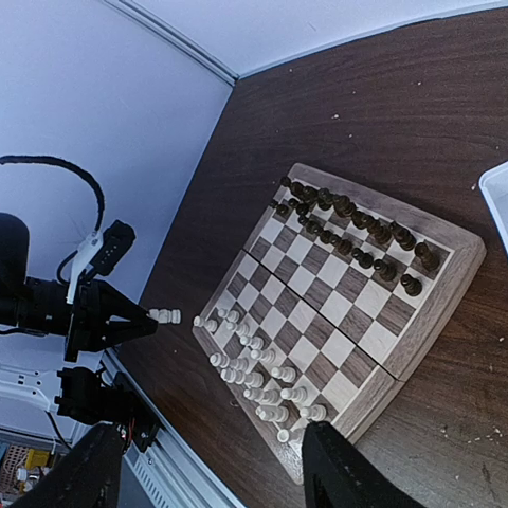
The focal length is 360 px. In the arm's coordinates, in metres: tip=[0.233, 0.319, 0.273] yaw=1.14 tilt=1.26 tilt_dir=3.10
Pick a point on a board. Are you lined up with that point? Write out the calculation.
Board: pixel (354, 336)
Going straight down, the gripper lands at: (450, 438)
Offset right in the image ~ -0.061 m
Offset up in the image ~ 0.118 m
Image right, in the arm's axes = (cos(yaw), sin(yaw)) = (cos(1.14), sin(1.14)) = (0.418, 0.909)
Image up, in the arm's axes = (-sin(yaw), cos(yaw)) = (-0.909, 0.418)
Move = offset right * image right + offset up * image up = -0.061 * (0.418, 0.909) + 0.118 * (-0.909, 0.418) = (-0.133, -0.006) m
Target = tip + move = (0.233, 0.319) + (-0.133, -0.006) = (0.100, 0.313) m
Distance to move = sqrt((-0.133)**2 + (-0.006)**2) = 0.133 m
Lined up (within 0.02 m)? 0.133 >= 0.02, so no
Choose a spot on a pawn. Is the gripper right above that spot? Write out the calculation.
Pawn: pixel (413, 286)
Going straight down, the gripper lands at: (450, 438)
Offset right in the image ~ 0.014 m, ignoring height (the point only appears left of the landing spot because of the viewpoint)
Offset up in the image ~ 0.131 m
Image right, in the arm's axes = (cos(yaw), sin(yaw)) = (cos(1.14), sin(1.14)) = (0.418, 0.909)
Image up, in the arm's axes = (-sin(yaw), cos(yaw)) = (-0.909, 0.418)
Move = offset right * image right + offset up * image up = 0.014 * (0.418, 0.909) + 0.131 * (-0.909, 0.418) = (-0.113, 0.067) m
Target = tip + move = (0.233, 0.319) + (-0.113, 0.067) = (0.120, 0.386) m
Distance to move = sqrt((-0.113)**2 + 0.067**2) = 0.131 m
Lined up (within 0.02 m)? 0.131 >= 0.02, so no
